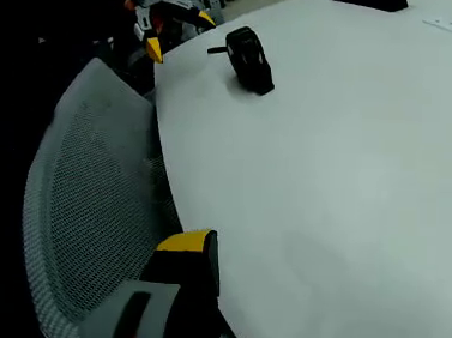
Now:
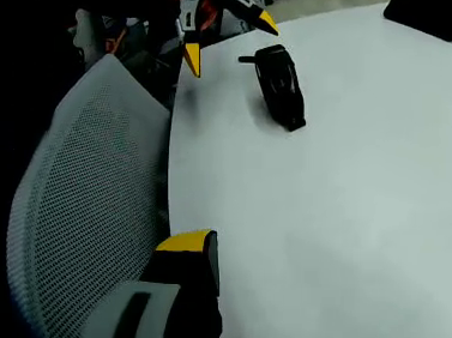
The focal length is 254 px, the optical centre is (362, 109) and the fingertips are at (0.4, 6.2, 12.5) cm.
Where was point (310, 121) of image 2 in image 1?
[277, 85]
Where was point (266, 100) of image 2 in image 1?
[238, 75]
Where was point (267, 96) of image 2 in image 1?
[239, 71]
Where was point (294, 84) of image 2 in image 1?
[261, 56]
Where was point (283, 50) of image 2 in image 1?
[249, 30]
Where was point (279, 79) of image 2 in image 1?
[249, 53]
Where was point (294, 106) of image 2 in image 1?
[263, 75]
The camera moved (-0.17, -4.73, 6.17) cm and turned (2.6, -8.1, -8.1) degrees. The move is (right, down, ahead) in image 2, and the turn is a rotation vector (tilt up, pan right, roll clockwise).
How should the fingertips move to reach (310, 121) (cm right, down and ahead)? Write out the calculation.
In image 1: (277, 85)
Lens distortion: small
Corrected for the turn = (277, 85) rotated by (-2.6, 8.1, 8.1) degrees = (319, 88)
Parallax in y = 88 − 121 = -33 px
Pixels from centre = 88 − 109 = -21 px
Depth = (focal length × move down − pixels from centre × move ahead) ÷ parallax = (254 × (-4.73) − (-21) × 6.17) ÷ (-33) = (-1201.42 − (-129.57)) ÷ (-33) = -1071.85 ÷ (-33) = 32.5 cm
Right of the camera ≈ -6.8 cm
Down from the camera ≈ 1.6 cm
Offset = (right, down, depth) − fingertips = (-6.8, 1.6, 32.5) − (0.4, 6.2, 12.5) = (-7.2, -4.6, 20.0) cm
Would the fingertips close on that exact spot? no
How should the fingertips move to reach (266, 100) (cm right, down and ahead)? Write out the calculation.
In image 1: (238, 75)
Lens distortion: too large to triangulate
Estimated depth ≈ 32.3 cm
Right of the camera ≈ -12.8 cm
Down from the camera ≈ -1.2 cm
Offset = (right, down, depth) − fingertips = (-12.8, -1.2, 32.3) − (0.4, 6.2, 12.5) = (-13.2, -7.4, 19.8) cm
Would the fingertips close on that exact spot? no
